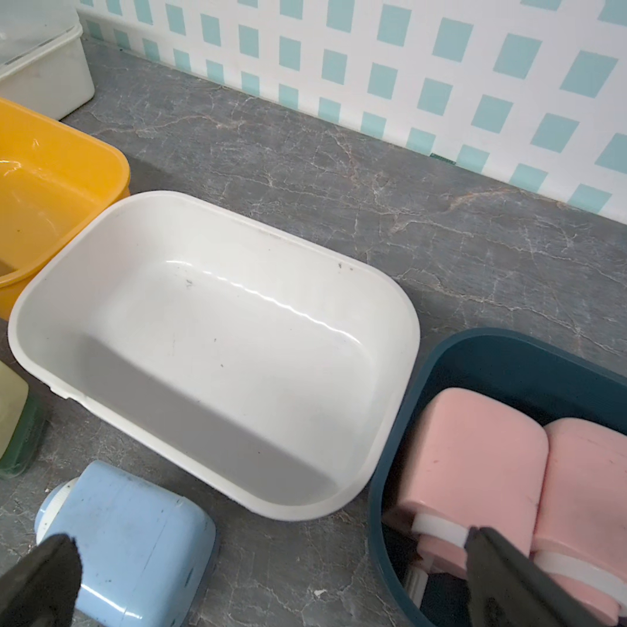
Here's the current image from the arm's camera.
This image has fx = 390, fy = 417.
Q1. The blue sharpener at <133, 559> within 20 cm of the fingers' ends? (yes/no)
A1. yes

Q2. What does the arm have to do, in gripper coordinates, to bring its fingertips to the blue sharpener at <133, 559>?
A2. 5.8 cm left, 6.5 cm down, 4.8 cm forward

